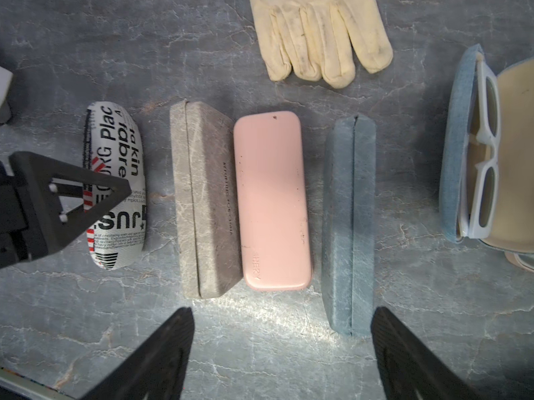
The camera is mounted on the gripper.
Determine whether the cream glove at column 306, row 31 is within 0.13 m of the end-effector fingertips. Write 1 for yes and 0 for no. 0
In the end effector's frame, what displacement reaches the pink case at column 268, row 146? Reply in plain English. Estimate: 0.01 m to the left, 0.03 m up and 0.16 m forward.
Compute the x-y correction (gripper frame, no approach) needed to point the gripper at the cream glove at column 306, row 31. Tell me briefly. Go 0.03 m to the right and 0.13 m up.
